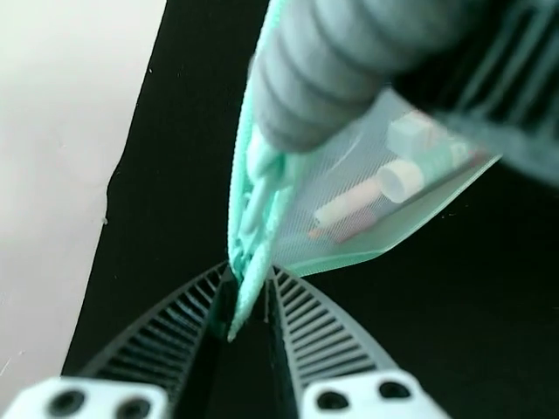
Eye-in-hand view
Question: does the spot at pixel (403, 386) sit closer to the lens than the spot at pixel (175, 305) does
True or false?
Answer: true

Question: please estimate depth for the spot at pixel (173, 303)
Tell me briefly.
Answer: Close to 4.3 inches.

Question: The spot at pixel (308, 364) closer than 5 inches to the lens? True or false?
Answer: true

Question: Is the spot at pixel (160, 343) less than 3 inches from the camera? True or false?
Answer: false

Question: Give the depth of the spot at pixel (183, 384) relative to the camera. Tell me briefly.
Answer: The camera is 3.4 inches from the spot at pixel (183, 384).

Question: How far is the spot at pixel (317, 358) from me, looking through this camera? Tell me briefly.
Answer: Looks like 3.5 inches.

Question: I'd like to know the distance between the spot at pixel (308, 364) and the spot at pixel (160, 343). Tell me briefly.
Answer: Roughly 1.4 inches in a straight line.

